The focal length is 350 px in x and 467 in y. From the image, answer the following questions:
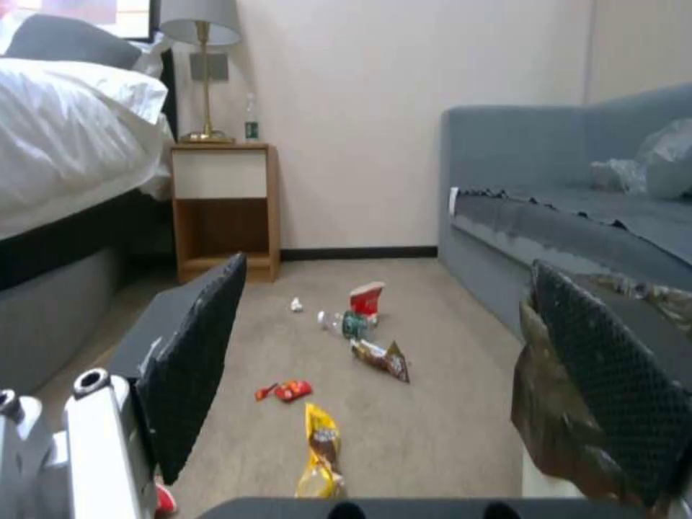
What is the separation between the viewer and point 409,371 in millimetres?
866

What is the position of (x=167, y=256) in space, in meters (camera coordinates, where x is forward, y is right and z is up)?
(1.652, -0.838, 0.025)

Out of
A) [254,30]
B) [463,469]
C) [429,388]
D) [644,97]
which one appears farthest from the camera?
[254,30]

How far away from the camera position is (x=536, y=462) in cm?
39.4

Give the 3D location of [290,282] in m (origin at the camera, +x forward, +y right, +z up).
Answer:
(1.458, -0.231, -0.060)

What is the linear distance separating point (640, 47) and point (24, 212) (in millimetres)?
2086

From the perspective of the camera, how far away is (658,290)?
0.46 m

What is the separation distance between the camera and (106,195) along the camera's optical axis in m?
0.99

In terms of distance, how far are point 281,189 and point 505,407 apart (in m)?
1.25

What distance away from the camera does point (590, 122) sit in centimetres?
151.2

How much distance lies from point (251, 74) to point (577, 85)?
1.58 m

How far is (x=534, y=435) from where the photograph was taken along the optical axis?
395mm

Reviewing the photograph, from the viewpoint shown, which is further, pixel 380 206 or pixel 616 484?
pixel 380 206

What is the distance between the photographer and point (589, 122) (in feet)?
4.96

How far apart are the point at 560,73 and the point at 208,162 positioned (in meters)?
1.67

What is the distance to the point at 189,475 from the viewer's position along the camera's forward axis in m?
0.57

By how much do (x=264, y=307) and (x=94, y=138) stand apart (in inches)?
23.62

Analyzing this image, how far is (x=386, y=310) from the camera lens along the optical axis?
1.22 metres

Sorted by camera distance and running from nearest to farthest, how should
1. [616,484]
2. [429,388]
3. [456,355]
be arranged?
[616,484] → [429,388] → [456,355]

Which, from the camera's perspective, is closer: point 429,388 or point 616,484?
point 616,484

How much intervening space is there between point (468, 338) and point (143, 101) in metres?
1.12

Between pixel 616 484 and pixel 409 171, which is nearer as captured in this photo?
pixel 616 484

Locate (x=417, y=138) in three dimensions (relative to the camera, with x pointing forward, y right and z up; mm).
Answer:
(1715, 341, 455)
